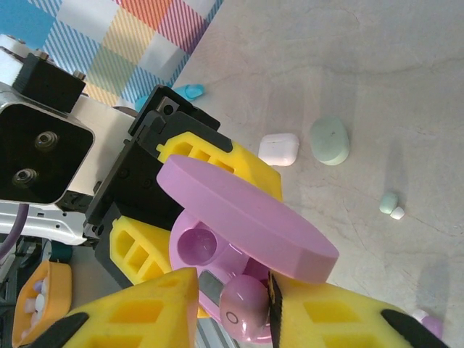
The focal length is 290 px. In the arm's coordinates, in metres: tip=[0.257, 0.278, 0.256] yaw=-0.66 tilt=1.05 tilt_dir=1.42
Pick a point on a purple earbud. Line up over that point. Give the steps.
Purple earbud: pixel (243, 306)
Spot straight below the gripper: (233, 282)
Error right in the image ≈ 0.009 m
Error up in the image ≈ -0.007 m
Image right, in the arm's axes = (cos(yaw), sin(yaw)) = (cos(-0.66), sin(-0.66)) = (0.790, -0.613)
Image up, in the arm's axes = (-sin(yaw), cos(yaw)) = (0.613, 0.790)
Move = error right * image right + error up * image up = 0.009 * (0.790, -0.613) + (-0.007) * (0.613, 0.790) = (0.003, -0.011) m
Goal = tip + move = (0.257, 0.278) + (0.003, -0.011) = (0.260, 0.267) m
Distance to move = sqrt(0.003^2 + (-0.011)^2) = 0.011 m
Lined up already (within 0.02 m)? 0.011 < 0.02, so yes
